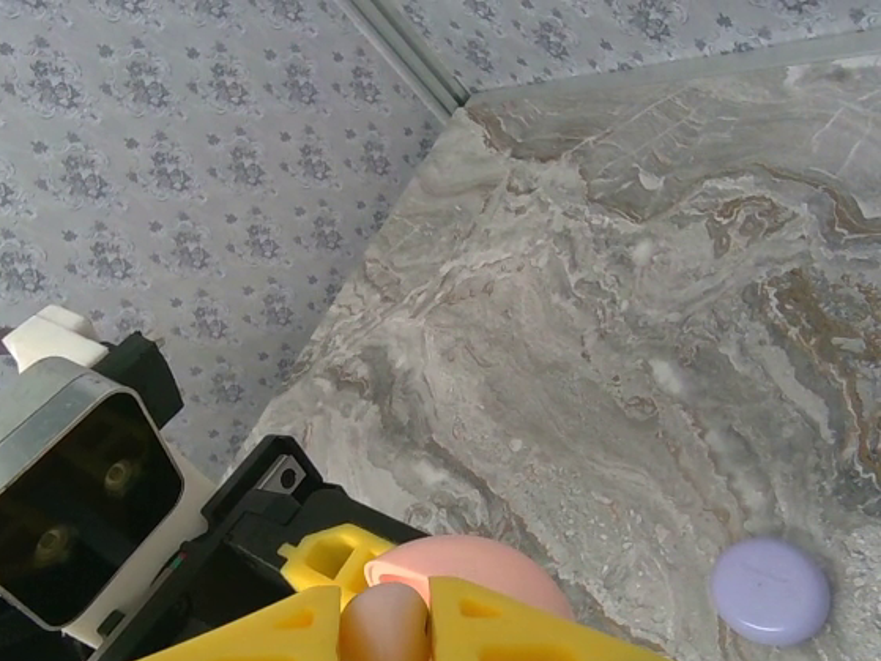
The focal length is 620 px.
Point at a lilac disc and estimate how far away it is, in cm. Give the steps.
Pixel: (771, 589)
Edges: (749, 639), (792, 545)
Span in pixels = √((792 - 749)² + (639 - 545)²) = 103 px
Actual span ≈ 4.9 cm
Depth = focal length · actual span / span in pixels = 620 · 4.9 / 103 = 29.5 cm
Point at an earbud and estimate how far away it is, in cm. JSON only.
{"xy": [383, 639], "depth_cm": 8.0}
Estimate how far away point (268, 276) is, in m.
0.760
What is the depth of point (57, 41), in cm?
58.5
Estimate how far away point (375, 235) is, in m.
0.755
